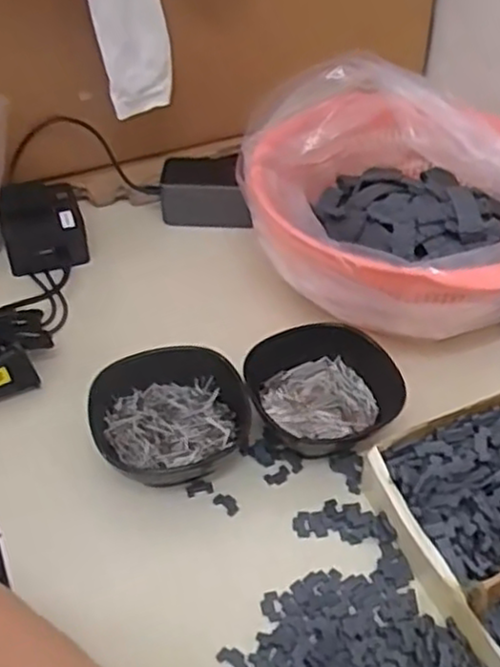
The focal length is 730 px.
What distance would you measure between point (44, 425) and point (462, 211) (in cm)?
37.0

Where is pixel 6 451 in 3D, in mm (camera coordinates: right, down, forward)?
(-176, 85, 526)

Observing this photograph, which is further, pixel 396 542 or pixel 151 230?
pixel 151 230

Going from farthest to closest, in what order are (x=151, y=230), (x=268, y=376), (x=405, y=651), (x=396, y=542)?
(x=151, y=230), (x=268, y=376), (x=396, y=542), (x=405, y=651)

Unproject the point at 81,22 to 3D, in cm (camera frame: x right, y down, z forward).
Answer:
(-14.4, -26.5, 61.7)

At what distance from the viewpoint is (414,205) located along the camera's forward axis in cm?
61.7

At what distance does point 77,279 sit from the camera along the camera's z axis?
0.66 metres

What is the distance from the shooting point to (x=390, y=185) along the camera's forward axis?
64.9 centimetres

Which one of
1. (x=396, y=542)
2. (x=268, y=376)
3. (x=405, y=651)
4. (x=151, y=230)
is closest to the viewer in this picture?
(x=405, y=651)

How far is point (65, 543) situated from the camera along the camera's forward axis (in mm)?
474

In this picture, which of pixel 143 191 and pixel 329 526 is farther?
pixel 143 191

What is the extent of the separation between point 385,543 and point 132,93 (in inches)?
17.12

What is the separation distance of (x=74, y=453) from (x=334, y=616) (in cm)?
21.4

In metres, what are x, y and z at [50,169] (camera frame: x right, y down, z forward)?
(-0.198, -0.163, 0.720)

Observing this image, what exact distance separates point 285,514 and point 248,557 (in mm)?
40

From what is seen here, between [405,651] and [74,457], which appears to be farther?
[74,457]

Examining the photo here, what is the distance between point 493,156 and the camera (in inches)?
23.26

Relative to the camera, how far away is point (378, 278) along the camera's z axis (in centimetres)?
51.7

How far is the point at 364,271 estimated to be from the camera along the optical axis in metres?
0.52

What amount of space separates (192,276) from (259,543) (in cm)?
29.7

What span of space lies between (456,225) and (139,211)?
323 mm

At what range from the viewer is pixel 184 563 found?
46.9 centimetres

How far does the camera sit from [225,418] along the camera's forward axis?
20.24 inches
